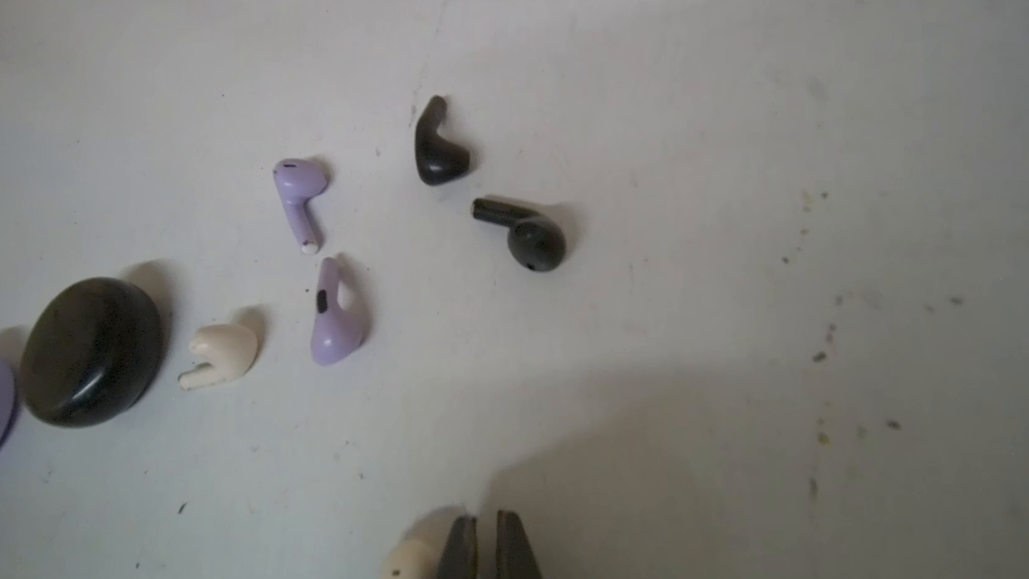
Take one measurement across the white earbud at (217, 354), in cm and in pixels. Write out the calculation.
Physical size ≈ 2.0 cm
Opposite edges: (212, 325), (223, 383)
Apparent size = √((223 - 212)² + (383 - 325)²) = 59 px
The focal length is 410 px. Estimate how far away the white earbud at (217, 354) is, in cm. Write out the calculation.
Distance from the camera = focal length × physical size / apparent size = 410 × 2.0 / 59 = 13.9 cm
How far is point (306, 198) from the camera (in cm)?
14.5
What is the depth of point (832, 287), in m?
0.093
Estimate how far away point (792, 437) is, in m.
0.088
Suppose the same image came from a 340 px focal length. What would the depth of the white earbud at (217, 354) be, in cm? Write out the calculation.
Distance from the camera = focal length × physical size / apparent size = 340 × 2.0 / 59 = 11.5 cm
